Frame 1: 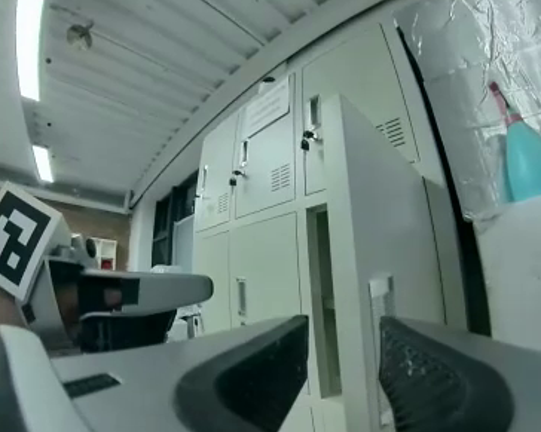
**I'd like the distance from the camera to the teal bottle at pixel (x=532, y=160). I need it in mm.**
166

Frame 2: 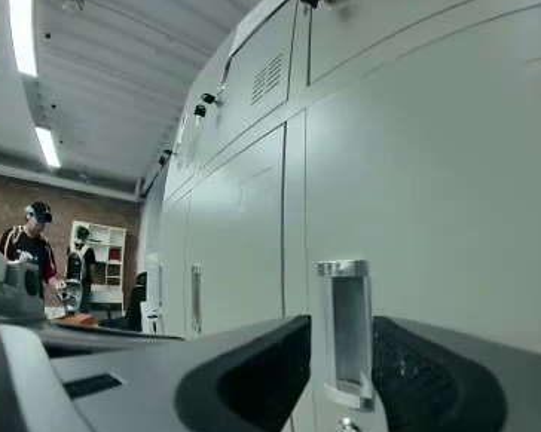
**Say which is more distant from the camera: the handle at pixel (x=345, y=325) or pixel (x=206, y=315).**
pixel (x=206, y=315)

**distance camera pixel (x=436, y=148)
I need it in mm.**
101

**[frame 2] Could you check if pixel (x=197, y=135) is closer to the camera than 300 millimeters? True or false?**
false

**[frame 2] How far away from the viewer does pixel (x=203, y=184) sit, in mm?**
406

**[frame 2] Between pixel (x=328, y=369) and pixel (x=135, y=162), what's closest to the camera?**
pixel (x=328, y=369)

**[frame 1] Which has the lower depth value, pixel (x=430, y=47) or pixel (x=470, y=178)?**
pixel (x=470, y=178)

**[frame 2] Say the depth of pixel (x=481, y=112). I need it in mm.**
79

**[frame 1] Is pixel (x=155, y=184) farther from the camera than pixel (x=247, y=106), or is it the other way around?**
pixel (x=155, y=184)

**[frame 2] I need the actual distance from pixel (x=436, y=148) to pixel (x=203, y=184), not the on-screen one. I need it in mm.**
373

